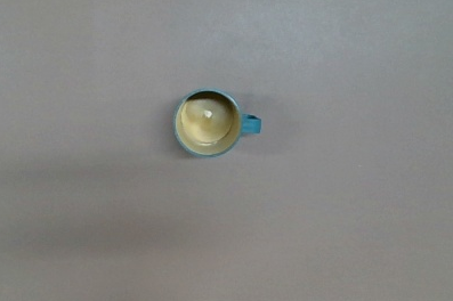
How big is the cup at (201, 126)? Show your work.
Real size: about 9.3 cm
Endpoints: (178, 140), (238, 105)
Size in the image = sqrt((238 - 178)^2 + (140 - 105)^2) = 69 px
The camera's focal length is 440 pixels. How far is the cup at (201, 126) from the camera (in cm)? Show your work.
Depth = focal length * real size / size in the image = 440 * 9.3 / 69 = 59.3 cm
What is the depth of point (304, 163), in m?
0.628
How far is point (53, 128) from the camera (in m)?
0.629
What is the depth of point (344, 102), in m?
0.609
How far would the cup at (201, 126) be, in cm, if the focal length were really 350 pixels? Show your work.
Depth = focal length * real size / size in the image = 350 * 9.3 / 69 = 47.2 cm
